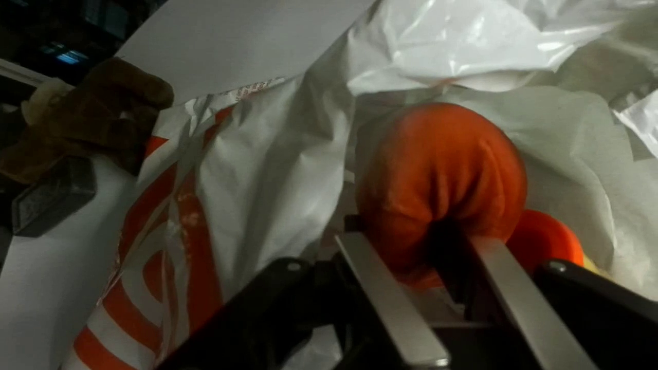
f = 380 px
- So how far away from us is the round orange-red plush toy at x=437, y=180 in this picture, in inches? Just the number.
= 4.6
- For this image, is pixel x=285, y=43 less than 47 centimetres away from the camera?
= Yes.
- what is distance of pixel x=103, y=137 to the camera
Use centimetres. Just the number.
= 40.3
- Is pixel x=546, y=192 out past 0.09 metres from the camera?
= Yes.
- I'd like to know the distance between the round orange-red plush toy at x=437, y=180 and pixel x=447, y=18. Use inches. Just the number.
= 2.3
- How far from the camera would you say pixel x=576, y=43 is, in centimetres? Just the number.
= 14.3
